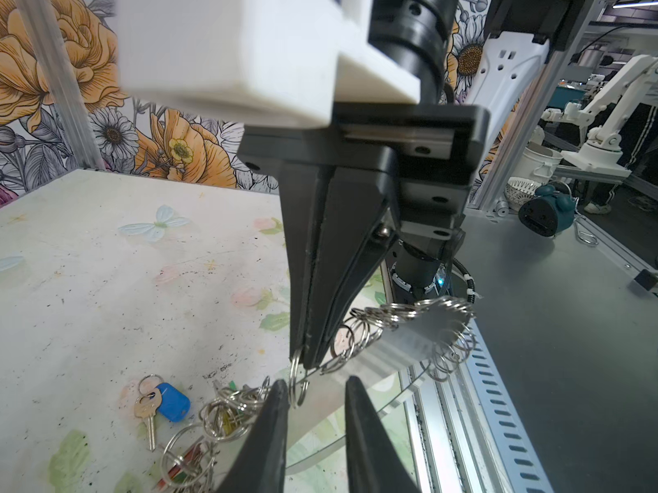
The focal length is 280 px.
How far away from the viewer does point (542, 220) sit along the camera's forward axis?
0.634m

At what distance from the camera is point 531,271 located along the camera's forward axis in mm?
543

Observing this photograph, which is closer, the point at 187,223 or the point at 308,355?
the point at 308,355

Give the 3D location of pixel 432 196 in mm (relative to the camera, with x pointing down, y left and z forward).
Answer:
(-21, -45, 123)

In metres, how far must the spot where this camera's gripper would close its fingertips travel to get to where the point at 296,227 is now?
0.058

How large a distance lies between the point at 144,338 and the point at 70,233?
0.280 m

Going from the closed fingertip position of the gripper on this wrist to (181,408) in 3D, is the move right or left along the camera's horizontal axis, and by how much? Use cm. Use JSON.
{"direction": "left", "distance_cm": 14.3}

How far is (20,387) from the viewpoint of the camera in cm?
27.5

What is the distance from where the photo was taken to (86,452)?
245 millimetres

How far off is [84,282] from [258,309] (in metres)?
0.252

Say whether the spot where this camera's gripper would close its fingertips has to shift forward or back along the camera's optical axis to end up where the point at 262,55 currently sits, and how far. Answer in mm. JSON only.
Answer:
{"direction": "back", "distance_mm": 57}

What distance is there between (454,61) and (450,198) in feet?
1.917

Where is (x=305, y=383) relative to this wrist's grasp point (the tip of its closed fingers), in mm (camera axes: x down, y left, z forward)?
(5, 5, 20)

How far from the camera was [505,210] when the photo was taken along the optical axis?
700mm

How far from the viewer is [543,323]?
1.463 ft

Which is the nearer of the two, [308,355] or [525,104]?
[308,355]

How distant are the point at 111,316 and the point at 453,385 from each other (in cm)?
43.9

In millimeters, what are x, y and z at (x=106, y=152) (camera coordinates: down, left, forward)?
(-229, 578, 687)

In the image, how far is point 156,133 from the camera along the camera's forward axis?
25.89 inches

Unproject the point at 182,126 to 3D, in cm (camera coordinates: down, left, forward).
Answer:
(-27.2, 35.5, 64.8)

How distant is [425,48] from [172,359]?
365mm

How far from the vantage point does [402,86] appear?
0.086m

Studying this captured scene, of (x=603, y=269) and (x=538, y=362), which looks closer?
(x=538, y=362)

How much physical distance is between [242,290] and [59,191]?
479 mm

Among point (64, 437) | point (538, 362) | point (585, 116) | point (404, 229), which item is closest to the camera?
point (404, 229)

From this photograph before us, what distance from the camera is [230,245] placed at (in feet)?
1.605

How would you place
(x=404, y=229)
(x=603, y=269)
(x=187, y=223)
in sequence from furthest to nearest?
(x=603, y=269) → (x=187, y=223) → (x=404, y=229)
